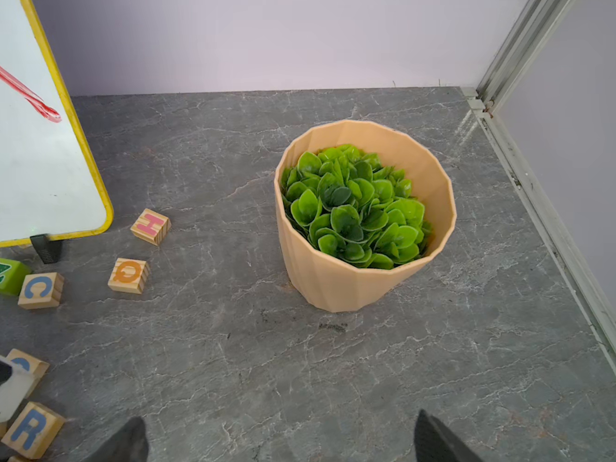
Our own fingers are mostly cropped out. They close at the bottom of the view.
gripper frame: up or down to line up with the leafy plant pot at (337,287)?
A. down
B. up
A
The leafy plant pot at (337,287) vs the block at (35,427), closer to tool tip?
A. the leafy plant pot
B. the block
A
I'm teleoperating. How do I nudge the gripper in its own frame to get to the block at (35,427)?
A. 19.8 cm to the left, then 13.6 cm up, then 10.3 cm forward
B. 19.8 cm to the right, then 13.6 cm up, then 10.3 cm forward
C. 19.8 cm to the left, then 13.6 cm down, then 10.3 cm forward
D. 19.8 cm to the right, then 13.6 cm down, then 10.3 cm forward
C
